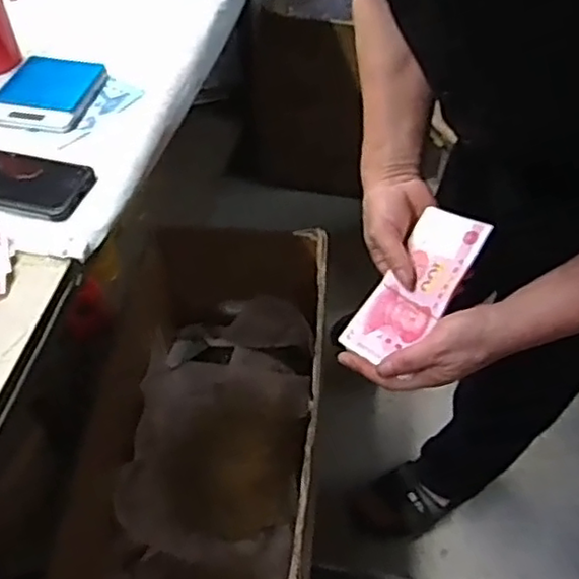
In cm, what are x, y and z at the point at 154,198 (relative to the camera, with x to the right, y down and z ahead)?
(-28.6, -19.0, 139.6)

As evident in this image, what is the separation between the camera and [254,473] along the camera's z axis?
3.469ft

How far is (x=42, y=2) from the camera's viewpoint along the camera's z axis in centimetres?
82.7

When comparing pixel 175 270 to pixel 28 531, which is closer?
pixel 28 531

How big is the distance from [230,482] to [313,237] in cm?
40.8

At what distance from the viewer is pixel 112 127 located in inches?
29.43

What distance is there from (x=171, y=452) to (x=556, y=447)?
73.0 centimetres

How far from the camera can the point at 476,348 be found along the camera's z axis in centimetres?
57.2

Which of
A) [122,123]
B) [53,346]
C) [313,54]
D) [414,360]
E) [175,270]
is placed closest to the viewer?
[414,360]

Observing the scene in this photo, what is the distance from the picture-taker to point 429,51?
66.8cm

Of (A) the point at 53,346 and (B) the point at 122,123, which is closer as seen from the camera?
(B) the point at 122,123

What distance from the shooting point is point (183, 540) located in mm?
1067

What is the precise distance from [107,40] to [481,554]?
1.025 metres

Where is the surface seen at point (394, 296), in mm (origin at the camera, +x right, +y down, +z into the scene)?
(98, 7, 642)

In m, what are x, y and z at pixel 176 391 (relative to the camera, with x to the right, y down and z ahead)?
(-0.206, 0.185, 1.197)

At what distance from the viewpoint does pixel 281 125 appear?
1.617 metres

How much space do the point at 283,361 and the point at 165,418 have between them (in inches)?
9.76

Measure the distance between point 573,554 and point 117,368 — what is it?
84.6 cm

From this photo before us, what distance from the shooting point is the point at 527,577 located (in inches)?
45.59

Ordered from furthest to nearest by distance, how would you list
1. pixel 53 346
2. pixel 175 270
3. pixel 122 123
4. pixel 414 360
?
1. pixel 175 270
2. pixel 53 346
3. pixel 122 123
4. pixel 414 360

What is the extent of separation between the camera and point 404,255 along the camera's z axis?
0.637 m

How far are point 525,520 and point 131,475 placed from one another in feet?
2.327

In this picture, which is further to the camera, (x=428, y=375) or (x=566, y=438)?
(x=566, y=438)
